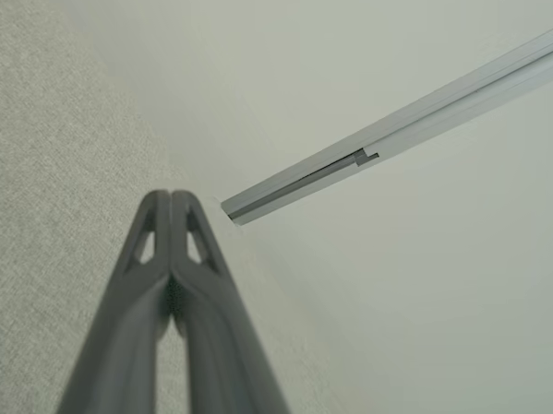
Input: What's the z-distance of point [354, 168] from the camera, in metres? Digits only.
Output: 0.786
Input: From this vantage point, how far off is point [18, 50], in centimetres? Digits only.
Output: 26.8
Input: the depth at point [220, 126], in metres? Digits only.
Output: 0.736
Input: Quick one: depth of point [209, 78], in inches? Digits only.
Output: 27.2
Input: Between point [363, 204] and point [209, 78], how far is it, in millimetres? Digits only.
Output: 343
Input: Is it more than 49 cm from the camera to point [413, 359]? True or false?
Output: True.
